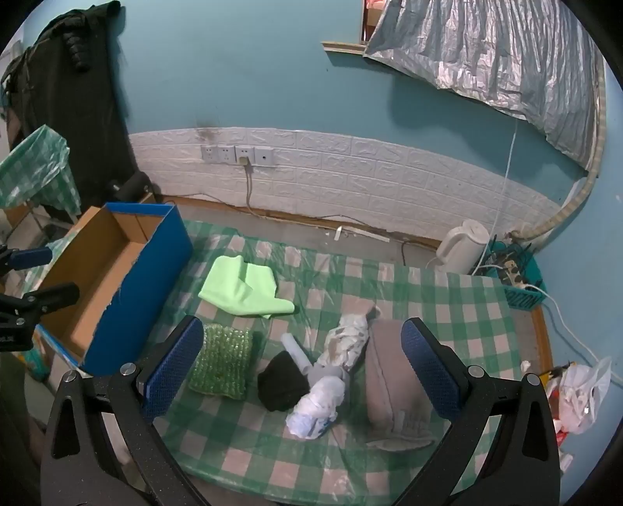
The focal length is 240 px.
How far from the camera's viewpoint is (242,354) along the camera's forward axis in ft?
0.988

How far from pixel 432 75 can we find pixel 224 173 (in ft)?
2.893

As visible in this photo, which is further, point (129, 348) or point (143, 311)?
point (143, 311)

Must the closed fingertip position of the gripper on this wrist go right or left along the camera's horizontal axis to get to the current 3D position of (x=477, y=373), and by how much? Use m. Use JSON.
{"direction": "right", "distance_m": 0.060}

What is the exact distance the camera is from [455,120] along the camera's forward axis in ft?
1.869

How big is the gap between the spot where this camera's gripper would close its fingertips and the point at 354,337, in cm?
20.0

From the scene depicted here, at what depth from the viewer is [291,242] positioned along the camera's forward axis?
0.984m

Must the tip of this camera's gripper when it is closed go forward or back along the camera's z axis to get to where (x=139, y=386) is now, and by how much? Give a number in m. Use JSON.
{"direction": "back", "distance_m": 0.073}

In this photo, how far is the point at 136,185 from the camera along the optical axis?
0.970 meters

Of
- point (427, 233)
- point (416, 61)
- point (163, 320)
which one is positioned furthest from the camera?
point (427, 233)

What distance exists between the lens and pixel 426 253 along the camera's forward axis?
37.00 inches

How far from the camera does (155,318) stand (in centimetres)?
33.6

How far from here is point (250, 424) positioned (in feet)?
0.811

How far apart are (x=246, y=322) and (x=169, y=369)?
0.287 m

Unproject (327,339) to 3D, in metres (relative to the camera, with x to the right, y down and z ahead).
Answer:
(0.037, 0.122, 0.321)

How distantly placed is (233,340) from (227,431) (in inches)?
5.22

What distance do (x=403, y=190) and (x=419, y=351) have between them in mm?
853

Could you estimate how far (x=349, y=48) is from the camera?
1.646 ft

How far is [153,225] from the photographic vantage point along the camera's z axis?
41.3 cm

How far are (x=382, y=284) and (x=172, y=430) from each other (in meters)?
0.400

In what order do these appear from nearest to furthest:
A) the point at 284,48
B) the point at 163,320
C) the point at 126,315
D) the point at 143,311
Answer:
the point at 126,315
the point at 143,311
the point at 163,320
the point at 284,48

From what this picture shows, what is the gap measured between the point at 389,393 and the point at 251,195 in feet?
3.111

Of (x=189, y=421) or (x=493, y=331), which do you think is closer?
(x=189, y=421)

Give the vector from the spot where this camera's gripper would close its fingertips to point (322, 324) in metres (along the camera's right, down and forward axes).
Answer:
(0.032, 0.074, 0.229)

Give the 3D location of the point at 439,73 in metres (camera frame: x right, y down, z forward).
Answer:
(0.381, -0.495, 0.443)

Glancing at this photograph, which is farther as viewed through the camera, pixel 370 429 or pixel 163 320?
pixel 163 320

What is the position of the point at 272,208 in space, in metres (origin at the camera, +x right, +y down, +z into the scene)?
(-0.128, -0.197, 1.056)
